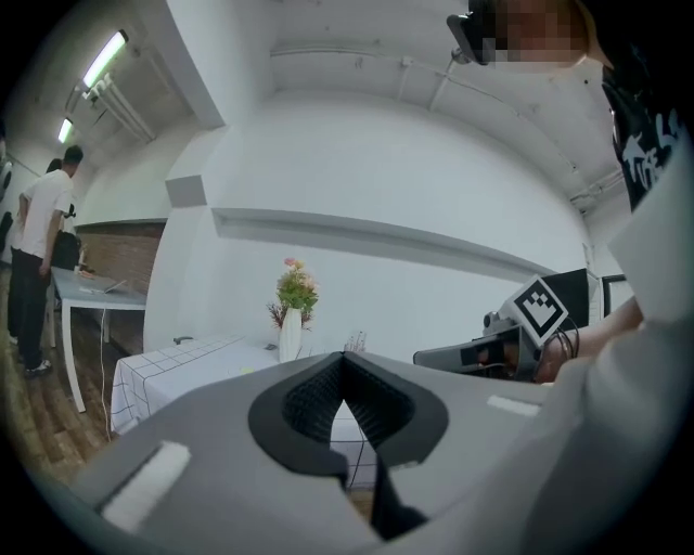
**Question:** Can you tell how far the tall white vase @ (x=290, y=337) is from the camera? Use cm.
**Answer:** Close to 53.2 cm.

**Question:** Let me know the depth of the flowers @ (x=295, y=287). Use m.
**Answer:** Somewhere near 0.544 m.

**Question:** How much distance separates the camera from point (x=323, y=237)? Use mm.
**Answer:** 1021 mm, roughly.

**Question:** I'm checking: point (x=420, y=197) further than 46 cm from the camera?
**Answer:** yes

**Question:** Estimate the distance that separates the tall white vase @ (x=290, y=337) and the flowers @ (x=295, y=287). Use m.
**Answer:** About 0.176 m.

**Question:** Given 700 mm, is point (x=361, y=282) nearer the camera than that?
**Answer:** no

